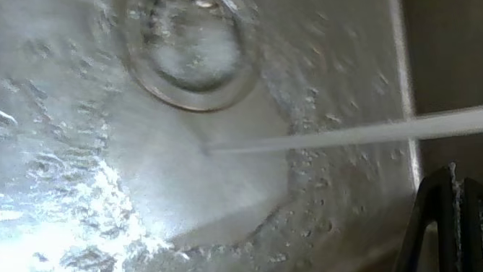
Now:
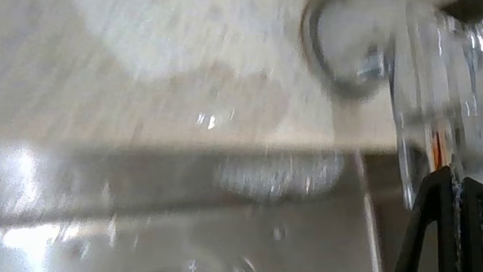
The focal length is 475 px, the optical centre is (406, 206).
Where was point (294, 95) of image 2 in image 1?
out of view
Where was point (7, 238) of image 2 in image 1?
out of view
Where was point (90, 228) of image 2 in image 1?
out of view
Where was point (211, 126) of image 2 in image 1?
out of view
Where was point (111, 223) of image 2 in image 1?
out of view
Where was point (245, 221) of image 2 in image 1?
out of view
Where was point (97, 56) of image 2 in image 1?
out of view
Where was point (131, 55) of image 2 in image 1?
out of view
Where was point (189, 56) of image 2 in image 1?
out of view
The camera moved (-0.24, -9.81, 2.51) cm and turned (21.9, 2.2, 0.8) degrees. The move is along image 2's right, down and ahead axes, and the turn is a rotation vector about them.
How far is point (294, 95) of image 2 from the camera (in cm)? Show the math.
Match in image 1: out of view, so can't triangulate
Estimated depth ≈ 23.5 cm
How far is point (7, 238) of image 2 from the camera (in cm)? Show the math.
Match in image 1: out of view, so can't triangulate
Estimated depth ≈ 32.3 cm
